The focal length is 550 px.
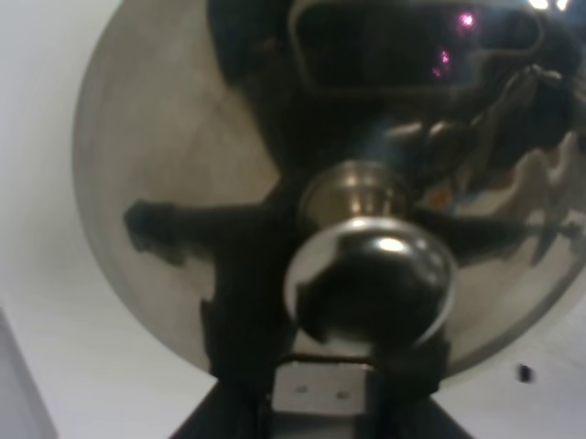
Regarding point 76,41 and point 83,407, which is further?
point 83,407

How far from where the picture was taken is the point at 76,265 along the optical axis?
32.0 cm

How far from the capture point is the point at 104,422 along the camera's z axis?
0.346 metres

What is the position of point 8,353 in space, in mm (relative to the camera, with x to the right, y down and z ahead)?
(-182, 81, 352)

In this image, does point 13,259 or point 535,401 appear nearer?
point 535,401

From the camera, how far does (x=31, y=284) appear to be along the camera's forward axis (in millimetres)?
333

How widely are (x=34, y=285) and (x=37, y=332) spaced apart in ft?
0.102

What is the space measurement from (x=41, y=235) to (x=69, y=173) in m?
0.044

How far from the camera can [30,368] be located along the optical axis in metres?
0.351

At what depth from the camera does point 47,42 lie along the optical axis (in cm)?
28.7

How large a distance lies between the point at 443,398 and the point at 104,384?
198 mm

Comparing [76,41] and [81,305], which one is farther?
[81,305]

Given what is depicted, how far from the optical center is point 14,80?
0.298 m

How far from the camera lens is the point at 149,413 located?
0.334m

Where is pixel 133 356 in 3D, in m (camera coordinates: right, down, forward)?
(-0.096, 0.077, 0.326)

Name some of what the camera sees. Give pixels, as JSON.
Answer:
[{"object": "round mirror-steel knob", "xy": [371, 275]}]

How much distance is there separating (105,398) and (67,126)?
0.537 feet

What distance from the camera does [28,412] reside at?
1.185ft
